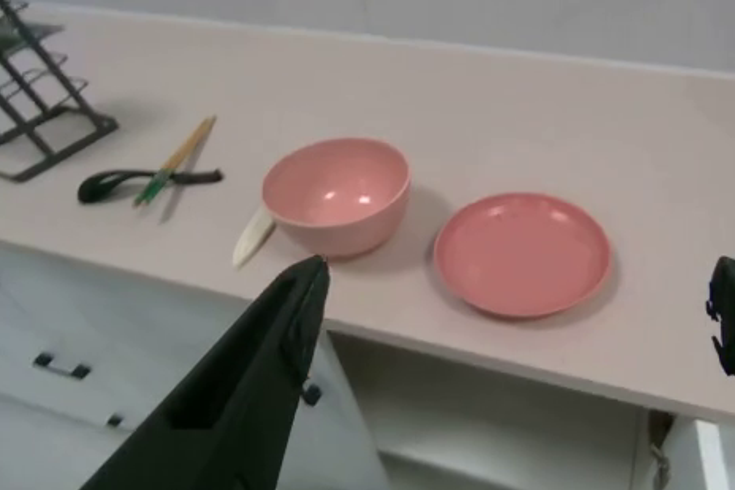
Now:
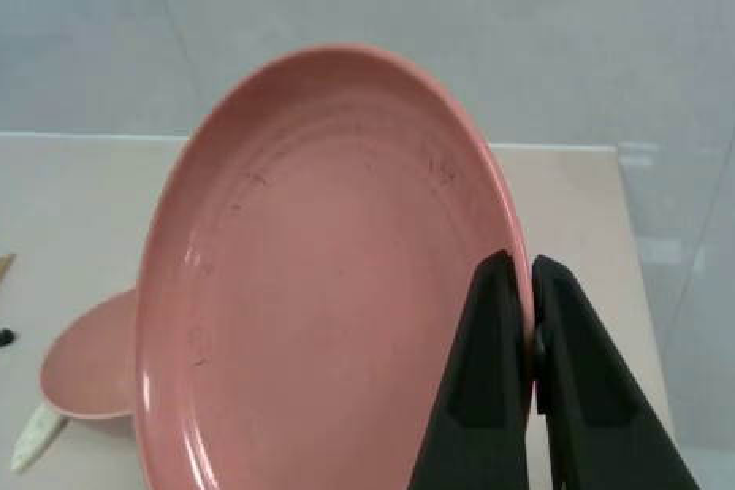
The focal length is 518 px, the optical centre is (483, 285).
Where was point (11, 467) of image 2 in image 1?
[233, 262]
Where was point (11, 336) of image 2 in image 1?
[220, 176]
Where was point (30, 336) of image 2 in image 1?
[235, 176]
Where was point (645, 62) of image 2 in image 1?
out of view
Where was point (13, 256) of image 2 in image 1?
[215, 117]
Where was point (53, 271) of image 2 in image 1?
[246, 131]
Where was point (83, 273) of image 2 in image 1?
[269, 135]
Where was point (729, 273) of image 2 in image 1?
out of view
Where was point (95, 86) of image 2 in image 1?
out of view
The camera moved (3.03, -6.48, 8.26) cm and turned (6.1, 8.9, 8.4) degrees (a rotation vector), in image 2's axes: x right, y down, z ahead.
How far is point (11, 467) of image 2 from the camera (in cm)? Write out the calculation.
Match in image 1: (233, 262)
Lens distortion: small
Without the rotation = (233, 262) rotated by (-6.1, -8.9, -8.4) degrees = (127, 364)
Parallax in x = 127 - 11 = 116 px
Pixels from centre = 127 - 483 = -356 px
Depth = (focal length * move right - pixels from centre * move ahead) / parallax = (518 * 3.03 - (-356) * 8.26) / 116 = (1569.54 - (-2940.56)) / 116 = 4510.1 / 116 = 38.9 cm
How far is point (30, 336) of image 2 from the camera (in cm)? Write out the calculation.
Match in image 1: (235, 176)
Lens distortion: small
Without the rotation = (235, 176) rotated by (-6.1, -8.9, -8.4) degrees = (121, 271)
Parallax in x = 121 - 30 = 91 px
Pixels from centre = 121 - 483 = -362 px
Depth = (focal length * move right - pixels from centre * move ahead) / parallax = (518 * 3.03 - (-362) * 8.26) / 91 = (1569.54 - (-2990.12)) / 91 = 4559.66 / 91 = 50.1 cm
